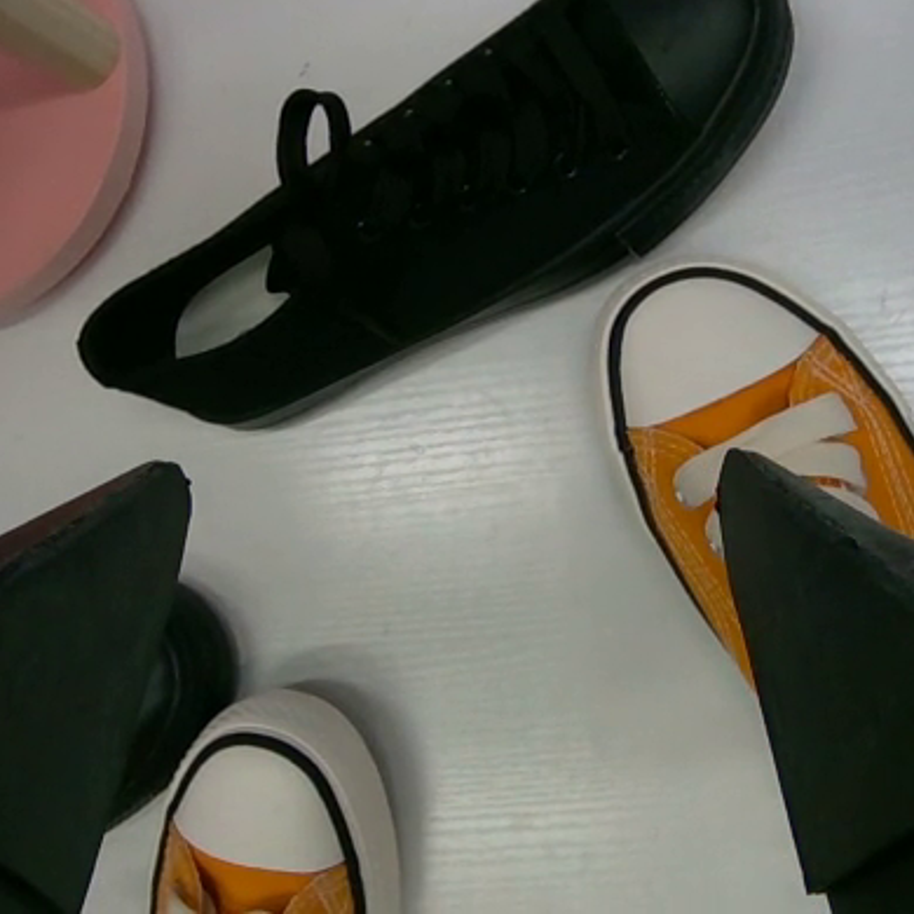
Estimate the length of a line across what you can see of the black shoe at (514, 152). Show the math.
True size ~ 24.6 cm
Edge pixels: (80, 354), (793, 23)
Size in pixels = sqrt((793 - 80)**2 + (354 - 23)**2) = 786 px
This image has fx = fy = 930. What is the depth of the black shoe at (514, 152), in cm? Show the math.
Depth = focal length * true size / size in pixels = 930 * 24.6 / 786 = 29.1 cm
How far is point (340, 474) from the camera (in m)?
0.34
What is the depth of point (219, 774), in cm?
29.8
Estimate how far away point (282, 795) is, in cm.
29.1
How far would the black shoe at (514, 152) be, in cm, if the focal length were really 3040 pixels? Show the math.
Depth = focal length * true size / size in pixels = 3040 * 24.6 / 786 = 95.1 cm
